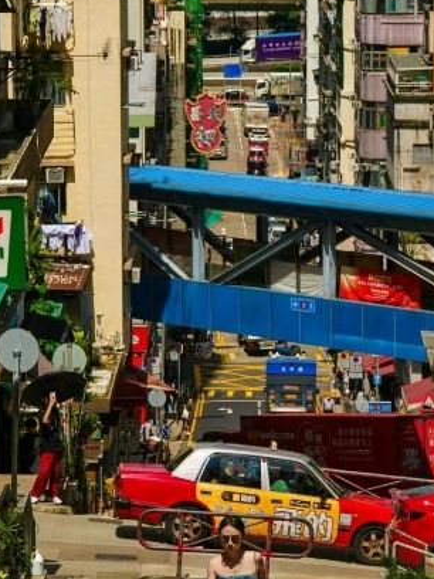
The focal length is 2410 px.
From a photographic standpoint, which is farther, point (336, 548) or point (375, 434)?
point (375, 434)

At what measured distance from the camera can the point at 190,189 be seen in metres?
55.3

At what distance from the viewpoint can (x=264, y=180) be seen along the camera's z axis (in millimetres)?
55111

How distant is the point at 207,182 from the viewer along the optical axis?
55451 mm

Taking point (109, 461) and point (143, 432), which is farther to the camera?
point (143, 432)

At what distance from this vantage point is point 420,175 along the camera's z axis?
79139mm

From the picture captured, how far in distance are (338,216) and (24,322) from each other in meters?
15.4

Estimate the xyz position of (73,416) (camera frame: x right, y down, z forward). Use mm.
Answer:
(-2213, 1950, 37098)

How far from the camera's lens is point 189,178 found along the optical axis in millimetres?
55821

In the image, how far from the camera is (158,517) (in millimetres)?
27776

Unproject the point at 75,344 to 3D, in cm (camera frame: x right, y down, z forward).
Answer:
(-216, 84, 3691)

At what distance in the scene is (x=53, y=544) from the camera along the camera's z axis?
26.8 metres

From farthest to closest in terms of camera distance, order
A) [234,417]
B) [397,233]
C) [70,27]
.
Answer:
1. [234,417]
2. [397,233]
3. [70,27]

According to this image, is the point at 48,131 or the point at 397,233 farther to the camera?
the point at 397,233

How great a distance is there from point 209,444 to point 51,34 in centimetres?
2182

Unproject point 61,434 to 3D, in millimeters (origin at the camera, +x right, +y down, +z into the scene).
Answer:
(-2148, 2009, 33379)

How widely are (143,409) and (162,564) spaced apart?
95.9 feet

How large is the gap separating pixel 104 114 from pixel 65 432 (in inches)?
637

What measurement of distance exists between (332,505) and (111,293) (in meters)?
23.6

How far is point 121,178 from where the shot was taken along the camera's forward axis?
50.9 metres

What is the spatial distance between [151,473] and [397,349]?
81.5 ft

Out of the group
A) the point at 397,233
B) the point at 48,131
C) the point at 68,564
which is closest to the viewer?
the point at 68,564

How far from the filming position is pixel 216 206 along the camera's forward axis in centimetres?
5528
